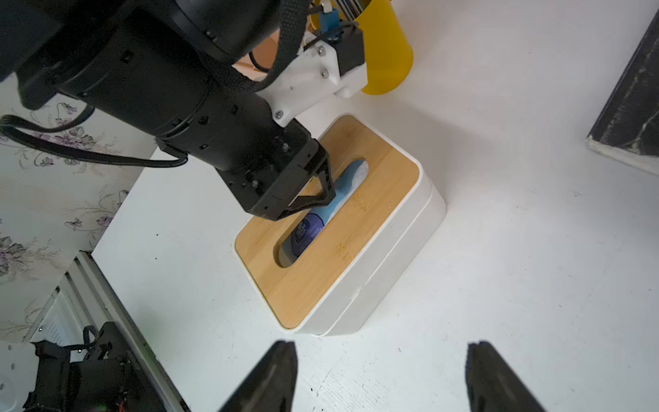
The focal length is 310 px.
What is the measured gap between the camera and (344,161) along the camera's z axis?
0.297 metres

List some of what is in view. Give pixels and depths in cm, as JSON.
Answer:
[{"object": "dark blue logo", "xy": [311, 226], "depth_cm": 29.4}, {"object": "yellow pencil cup", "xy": [379, 41], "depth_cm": 36.2}, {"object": "tissue box", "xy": [389, 249], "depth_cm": 28.7}]

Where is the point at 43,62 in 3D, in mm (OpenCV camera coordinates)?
(-120, -58, 149)

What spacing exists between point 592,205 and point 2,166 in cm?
84.8

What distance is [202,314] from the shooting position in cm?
47.9

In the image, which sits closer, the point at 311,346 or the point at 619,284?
the point at 619,284

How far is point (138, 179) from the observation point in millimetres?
688

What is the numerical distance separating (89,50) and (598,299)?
0.364m

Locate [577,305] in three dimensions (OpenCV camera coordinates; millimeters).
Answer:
(211, 79, 245)

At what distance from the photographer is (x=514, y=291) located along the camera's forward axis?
0.898 feet

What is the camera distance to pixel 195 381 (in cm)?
45.0

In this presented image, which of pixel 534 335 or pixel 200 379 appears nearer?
pixel 534 335

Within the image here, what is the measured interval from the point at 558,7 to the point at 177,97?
412 millimetres

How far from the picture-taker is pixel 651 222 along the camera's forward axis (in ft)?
0.755

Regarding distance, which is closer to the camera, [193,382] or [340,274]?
[340,274]

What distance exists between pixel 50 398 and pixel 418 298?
0.421 meters

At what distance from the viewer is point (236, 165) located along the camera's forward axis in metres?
0.228

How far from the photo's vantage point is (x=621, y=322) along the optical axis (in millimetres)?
227
